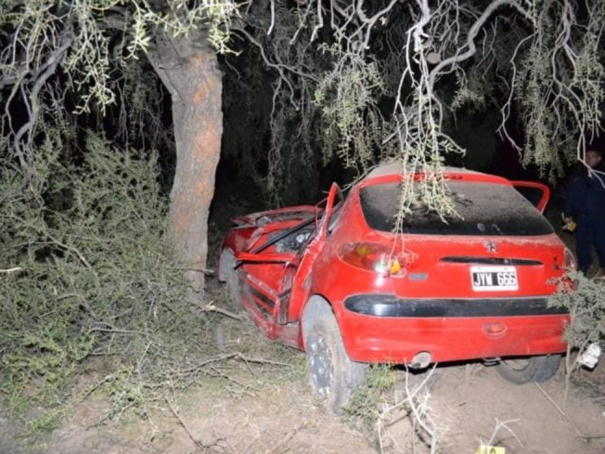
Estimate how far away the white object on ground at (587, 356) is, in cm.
419.5
